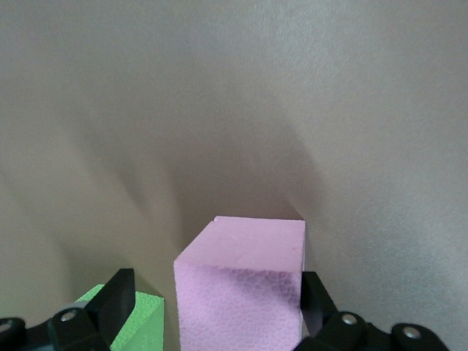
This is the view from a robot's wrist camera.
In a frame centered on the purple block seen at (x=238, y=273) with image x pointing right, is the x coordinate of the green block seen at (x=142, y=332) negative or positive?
Negative.

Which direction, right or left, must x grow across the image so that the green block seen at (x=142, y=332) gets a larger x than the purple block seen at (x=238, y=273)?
Left.

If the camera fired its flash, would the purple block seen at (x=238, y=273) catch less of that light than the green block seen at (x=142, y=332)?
No.

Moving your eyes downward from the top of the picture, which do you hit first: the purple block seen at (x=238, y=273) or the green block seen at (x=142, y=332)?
The purple block.

